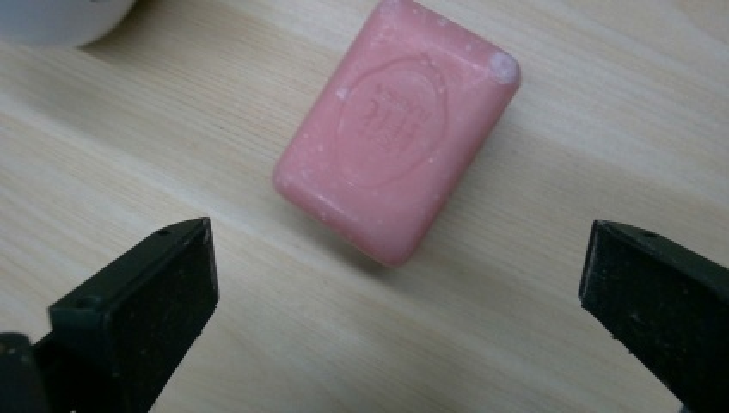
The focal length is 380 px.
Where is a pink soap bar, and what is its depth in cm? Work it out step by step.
Position in the image: (422, 88)
Edge pixels: (332, 227), (459, 27)
Size in pixels = sqrt((459 - 332)**2 + (227 - 27)**2) = 237 px
Actual size ~ 7.3 cm
Distance = focal length * actual size / size in pixels = 380 * 7.3 / 237 = 11.7 cm
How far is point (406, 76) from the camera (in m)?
0.114
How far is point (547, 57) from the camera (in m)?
0.137
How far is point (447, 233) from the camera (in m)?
0.139
